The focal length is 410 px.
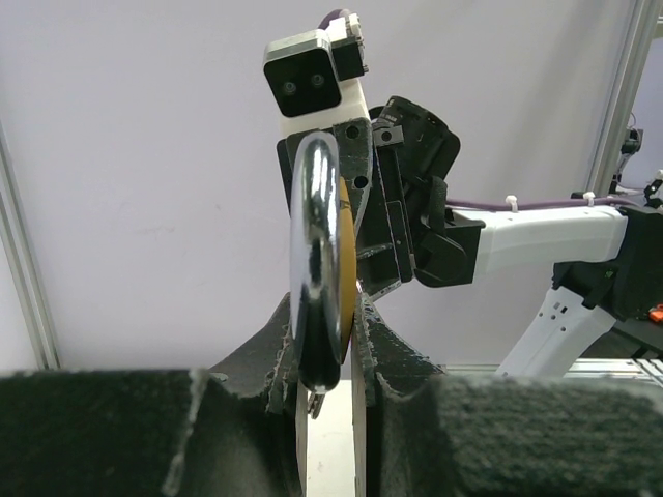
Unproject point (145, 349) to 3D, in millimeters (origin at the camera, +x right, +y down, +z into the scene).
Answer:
(-378, 197, 819)

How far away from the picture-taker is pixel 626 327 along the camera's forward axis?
3.308 feet

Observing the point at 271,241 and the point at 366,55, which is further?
the point at 271,241

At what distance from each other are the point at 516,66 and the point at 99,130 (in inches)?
26.62

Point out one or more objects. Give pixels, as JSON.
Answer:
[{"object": "padlock", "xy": [346, 249]}]

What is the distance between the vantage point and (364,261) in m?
0.24

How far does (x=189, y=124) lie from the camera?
2.165 ft

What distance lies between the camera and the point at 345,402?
0.73m

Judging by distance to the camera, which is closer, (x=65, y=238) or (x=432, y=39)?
(x=432, y=39)

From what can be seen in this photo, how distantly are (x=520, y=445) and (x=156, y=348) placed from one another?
0.89 meters

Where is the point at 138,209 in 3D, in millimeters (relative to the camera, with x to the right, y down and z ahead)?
(-341, -76, 712)

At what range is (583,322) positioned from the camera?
1.422 feet

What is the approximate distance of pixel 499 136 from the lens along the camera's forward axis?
0.67 meters

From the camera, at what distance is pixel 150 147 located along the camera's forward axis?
0.67 meters

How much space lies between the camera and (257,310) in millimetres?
790

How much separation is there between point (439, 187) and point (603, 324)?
271 millimetres

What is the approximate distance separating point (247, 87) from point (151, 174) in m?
0.22

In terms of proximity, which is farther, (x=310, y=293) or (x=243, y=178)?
(x=243, y=178)
